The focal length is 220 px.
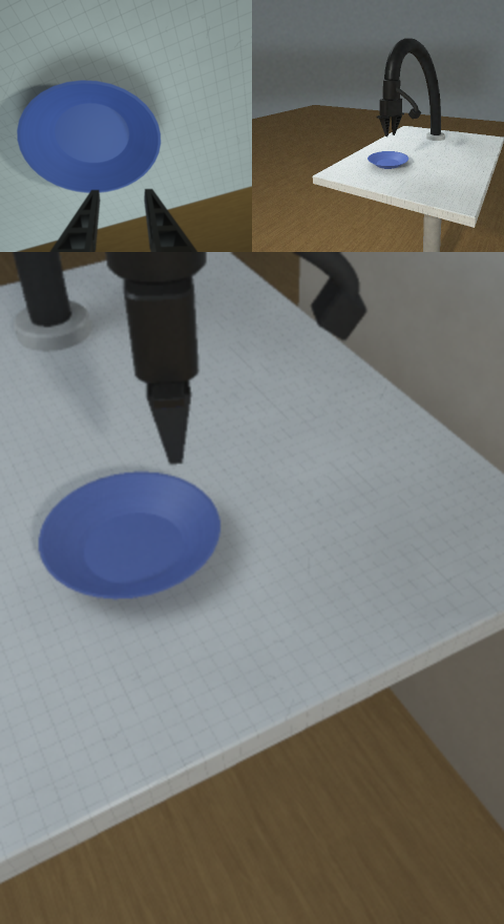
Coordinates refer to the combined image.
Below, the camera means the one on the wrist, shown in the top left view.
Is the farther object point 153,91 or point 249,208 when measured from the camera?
point 249,208

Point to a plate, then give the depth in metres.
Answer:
[89, 136], 0.249 metres

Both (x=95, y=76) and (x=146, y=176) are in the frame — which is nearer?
(x=95, y=76)

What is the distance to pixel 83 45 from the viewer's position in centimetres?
19.6

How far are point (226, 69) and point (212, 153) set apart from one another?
0.369 ft

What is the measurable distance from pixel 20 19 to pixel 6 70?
50 millimetres

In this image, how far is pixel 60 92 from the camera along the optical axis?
0.20 metres

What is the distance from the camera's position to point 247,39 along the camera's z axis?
201 mm

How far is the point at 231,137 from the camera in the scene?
26.6cm

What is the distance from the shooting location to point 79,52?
20.0 cm

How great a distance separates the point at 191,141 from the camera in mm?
266

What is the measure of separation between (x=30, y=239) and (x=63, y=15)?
0.36m

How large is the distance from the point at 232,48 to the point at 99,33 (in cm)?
12.5

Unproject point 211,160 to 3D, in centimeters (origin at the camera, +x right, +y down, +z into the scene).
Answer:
(11.4, 4.6, 28.6)

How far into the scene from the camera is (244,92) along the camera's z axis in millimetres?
232

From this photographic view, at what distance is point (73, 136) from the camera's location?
247 millimetres

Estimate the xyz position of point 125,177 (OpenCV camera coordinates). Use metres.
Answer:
(0.000, 0.064, 0.267)

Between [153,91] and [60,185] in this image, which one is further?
[60,185]
